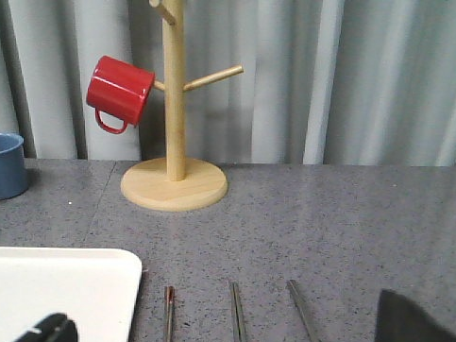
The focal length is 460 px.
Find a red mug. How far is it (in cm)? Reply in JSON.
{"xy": [120, 87], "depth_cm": 56.5}
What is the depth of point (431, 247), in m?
0.55
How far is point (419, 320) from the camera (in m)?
0.10
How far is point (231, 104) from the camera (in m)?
0.71
